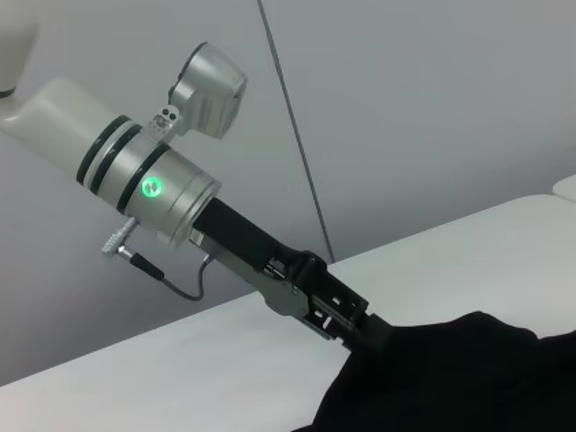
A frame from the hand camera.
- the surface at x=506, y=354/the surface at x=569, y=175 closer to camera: surface at x=506, y=354
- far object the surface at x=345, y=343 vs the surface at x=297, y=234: surface at x=297, y=234
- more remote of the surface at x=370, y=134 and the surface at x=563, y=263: surface at x=370, y=134
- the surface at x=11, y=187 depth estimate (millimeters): 822
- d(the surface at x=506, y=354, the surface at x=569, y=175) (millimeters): 423
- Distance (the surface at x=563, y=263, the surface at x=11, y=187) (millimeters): 520
